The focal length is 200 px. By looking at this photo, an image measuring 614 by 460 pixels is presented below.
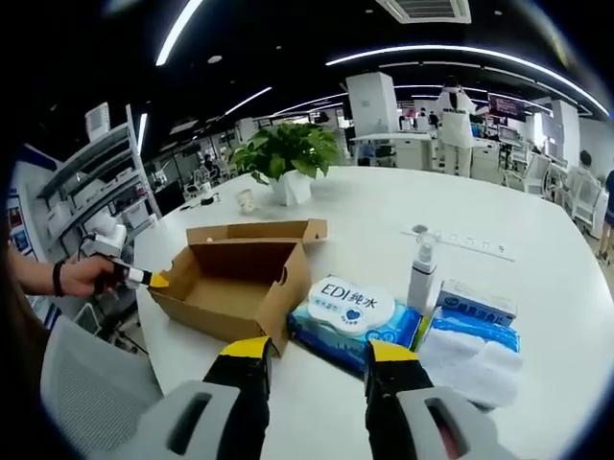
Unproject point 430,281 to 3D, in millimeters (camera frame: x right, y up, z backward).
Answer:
(141, -43, -224)

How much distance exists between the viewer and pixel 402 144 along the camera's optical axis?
2.627 m

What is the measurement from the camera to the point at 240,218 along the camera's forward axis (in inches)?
28.50

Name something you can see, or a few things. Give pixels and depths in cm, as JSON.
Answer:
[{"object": "wipes pack", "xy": [353, 316], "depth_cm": 20.6}]

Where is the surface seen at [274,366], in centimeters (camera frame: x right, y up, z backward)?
(-5.7, -16.0, -23.4)

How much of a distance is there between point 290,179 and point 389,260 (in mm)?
440

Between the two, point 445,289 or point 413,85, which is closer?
point 445,289

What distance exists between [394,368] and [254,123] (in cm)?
698.8

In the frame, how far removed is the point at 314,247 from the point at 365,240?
116 mm

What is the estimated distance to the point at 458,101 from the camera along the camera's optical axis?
1.415 meters

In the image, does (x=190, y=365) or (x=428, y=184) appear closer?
(x=190, y=365)

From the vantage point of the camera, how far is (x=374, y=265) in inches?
14.55

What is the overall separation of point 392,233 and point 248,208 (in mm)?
545

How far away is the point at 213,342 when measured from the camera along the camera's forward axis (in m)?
0.276

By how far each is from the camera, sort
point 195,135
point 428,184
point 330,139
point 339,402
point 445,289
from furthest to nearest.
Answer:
point 195,135 → point 428,184 → point 330,139 → point 445,289 → point 339,402

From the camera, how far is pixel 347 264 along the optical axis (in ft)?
1.266

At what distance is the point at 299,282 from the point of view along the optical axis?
0.309m

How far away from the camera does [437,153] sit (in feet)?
7.958
